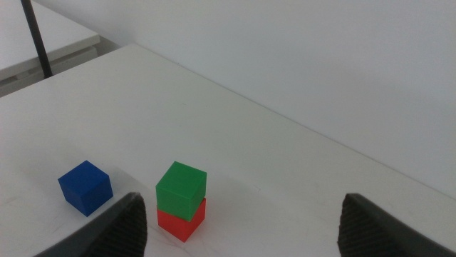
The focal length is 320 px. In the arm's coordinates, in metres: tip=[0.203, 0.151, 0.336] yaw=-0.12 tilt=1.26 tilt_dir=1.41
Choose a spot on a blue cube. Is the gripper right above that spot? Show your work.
Blue cube: pixel (84, 183)
Spot straight below the gripper: below the picture
Error right in the picture ≈ -0.184 m
Error up in the picture ≈ 0.243 m
Picture right, in the arm's axes = (cos(yaw), sin(yaw)) = (cos(-0.12), sin(-0.12)) = (0.993, -0.120)
Picture up, in the arm's axes = (-sin(yaw), cos(yaw)) = (0.120, 0.993)
Move = error right × picture right + error up × picture up = -0.184 × (0.993, -0.120) + 0.243 × (0.120, 0.993) = (-0.154, 0.263) m
Target = tip + move = (0.203, 0.151) + (-0.154, 0.263) = (0.049, 0.414) m
Distance to move = √((-0.154)² + 0.263²) = 0.305 m
Lined up (within 0.02 m)? 0.305 ≥ 0.02, so no
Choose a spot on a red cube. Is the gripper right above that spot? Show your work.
Red cube: pixel (181, 228)
Spot straight below the gripper: below the picture
Error right in the picture ≈ -0.039 m
Error up in the picture ≈ 0.194 m
Picture right, in the arm's axes = (cos(yaw), sin(yaw)) = (cos(-0.12), sin(-0.12)) = (0.993, -0.120)
Picture up, in the arm's axes = (-sin(yaw), cos(yaw)) = (0.120, 0.993)
Move = error right × picture right + error up × picture up = -0.039 × (0.993, -0.120) + 0.194 × (0.120, 0.993) = (-0.015, 0.197) m
Target = tip + move = (0.203, 0.151) + (-0.015, 0.197) = (0.188, 0.348) m
Distance to move = √((-0.015)² + 0.197²) = 0.198 m
Lined up (within 0.02 m)? 0.198 ≥ 0.02, so no
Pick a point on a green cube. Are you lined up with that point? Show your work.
Green cube: pixel (181, 185)
Spot straight below the gripper: below the picture
Error right in the picture ≈ -0.043 m
Error up in the picture ≈ 0.209 m
Picture right, in the arm's axes = (cos(yaw), sin(yaw)) = (cos(-0.12), sin(-0.12)) = (0.993, -0.120)
Picture up, in the arm's axes = (-sin(yaw), cos(yaw)) = (0.120, 0.993)
Move = error right × picture right + error up × picture up = -0.043 × (0.993, -0.120) + 0.209 × (0.120, 0.993) = (-0.018, 0.213) m
Target = tip + move = (0.203, 0.151) + (-0.018, 0.213) = (0.185, 0.364) m
Distance to move = √((-0.018)² + 0.213²) = 0.214 m
Lined up (within 0.02 m)? 0.214 ≥ 0.02, so no
